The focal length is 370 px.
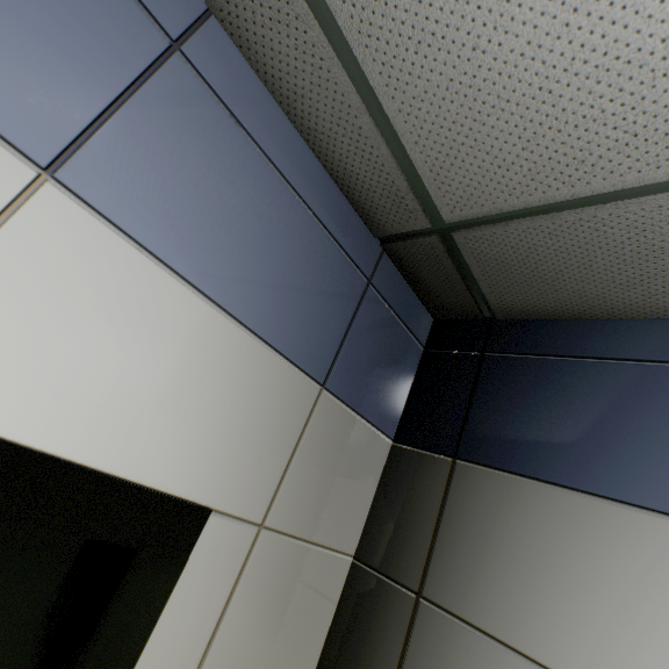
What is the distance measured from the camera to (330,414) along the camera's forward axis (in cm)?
143

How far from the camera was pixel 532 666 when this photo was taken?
109 cm

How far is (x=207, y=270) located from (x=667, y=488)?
1489 mm

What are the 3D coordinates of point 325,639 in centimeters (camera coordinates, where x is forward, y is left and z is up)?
(144, 4, -116)

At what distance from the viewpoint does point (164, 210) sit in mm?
951

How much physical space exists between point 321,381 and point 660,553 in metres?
1.10

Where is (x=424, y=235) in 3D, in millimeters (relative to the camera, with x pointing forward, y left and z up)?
(1491, -359, 399)

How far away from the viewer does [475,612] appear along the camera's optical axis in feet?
4.02

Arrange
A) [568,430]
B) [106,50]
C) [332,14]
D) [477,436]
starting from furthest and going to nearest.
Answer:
[477,436], [568,430], [332,14], [106,50]

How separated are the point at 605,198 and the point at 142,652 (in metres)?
1.72

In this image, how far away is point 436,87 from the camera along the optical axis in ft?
3.21

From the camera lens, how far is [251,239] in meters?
1.15

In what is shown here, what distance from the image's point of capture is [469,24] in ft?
2.74

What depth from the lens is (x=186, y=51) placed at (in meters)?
0.98

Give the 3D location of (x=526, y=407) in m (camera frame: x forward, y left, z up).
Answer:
(1.48, -0.75, -0.28)

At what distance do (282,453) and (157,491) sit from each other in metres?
0.43

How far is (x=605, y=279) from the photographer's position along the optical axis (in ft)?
4.33

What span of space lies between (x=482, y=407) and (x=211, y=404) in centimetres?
111

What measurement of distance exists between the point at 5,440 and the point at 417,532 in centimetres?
134

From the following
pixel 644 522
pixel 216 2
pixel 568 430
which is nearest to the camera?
pixel 216 2

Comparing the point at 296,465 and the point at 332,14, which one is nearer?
the point at 332,14

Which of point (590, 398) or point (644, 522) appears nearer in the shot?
point (644, 522)
